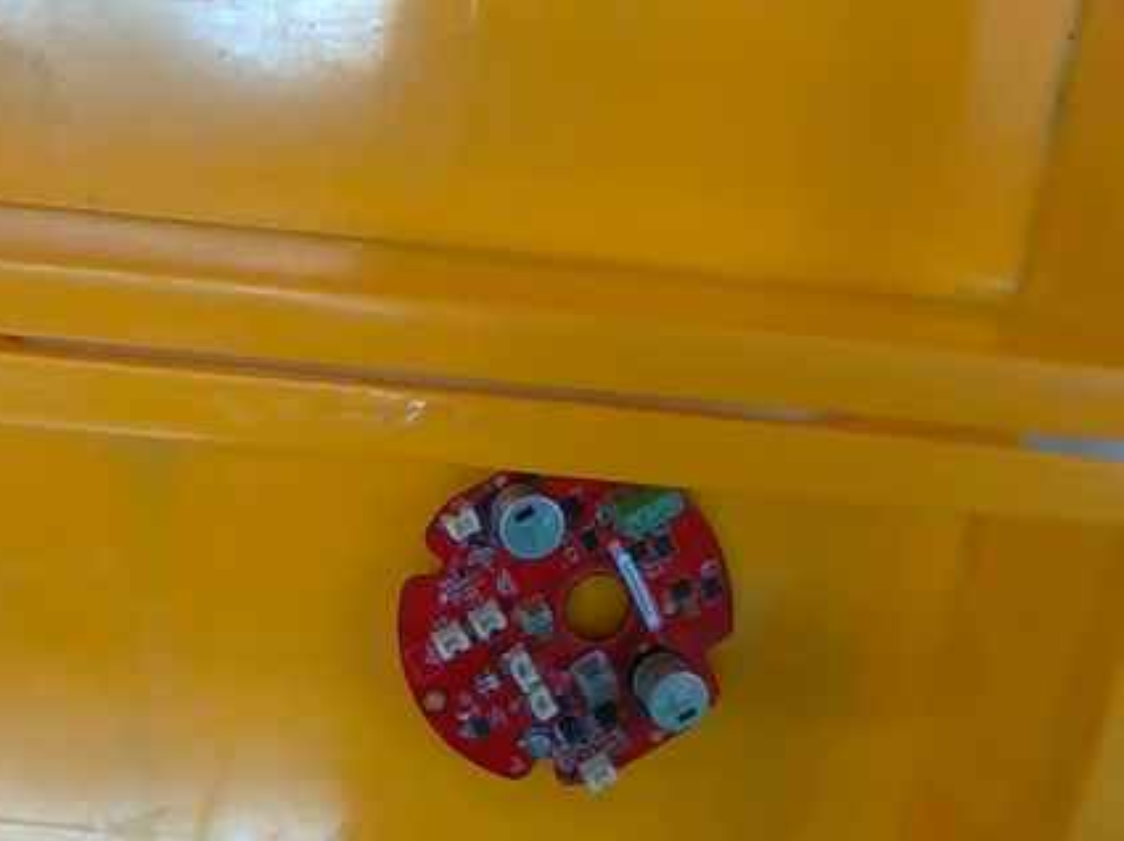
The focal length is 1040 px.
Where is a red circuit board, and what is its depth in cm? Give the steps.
Location: (456, 659)
Edges: (401, 614), (712, 645)
Size in the image = √((712 - 401)² + (645 - 614)²) = 313 px
True size ≈ 8.6 cm
Depth = focal length · true size / size in the image = 1040 · 8.6 / 313 = 28.6 cm
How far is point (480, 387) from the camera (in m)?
0.208
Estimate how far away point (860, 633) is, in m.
0.291
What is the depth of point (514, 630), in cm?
27.4
